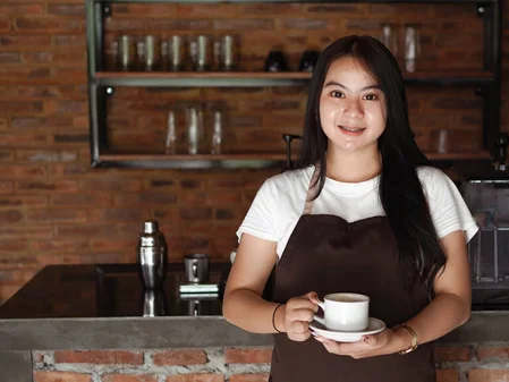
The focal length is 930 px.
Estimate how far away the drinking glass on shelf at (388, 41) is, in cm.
434.8
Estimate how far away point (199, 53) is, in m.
4.383
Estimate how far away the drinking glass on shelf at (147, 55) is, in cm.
439.8
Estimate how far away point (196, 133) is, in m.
4.426
